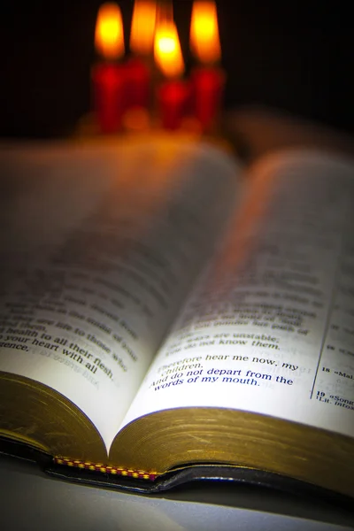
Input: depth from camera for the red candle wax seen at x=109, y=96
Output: About 61 cm.
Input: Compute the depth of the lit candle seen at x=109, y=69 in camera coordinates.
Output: About 60 cm.
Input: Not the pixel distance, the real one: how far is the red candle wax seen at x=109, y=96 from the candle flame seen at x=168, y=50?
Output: About 6 cm.
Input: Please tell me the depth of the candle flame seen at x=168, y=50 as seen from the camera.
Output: About 57 cm.
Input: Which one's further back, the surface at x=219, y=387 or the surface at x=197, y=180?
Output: The surface at x=197, y=180.
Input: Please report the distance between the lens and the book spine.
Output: About 37 cm.
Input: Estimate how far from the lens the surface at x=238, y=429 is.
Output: About 36 cm.
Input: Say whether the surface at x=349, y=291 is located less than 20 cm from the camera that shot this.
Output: No.
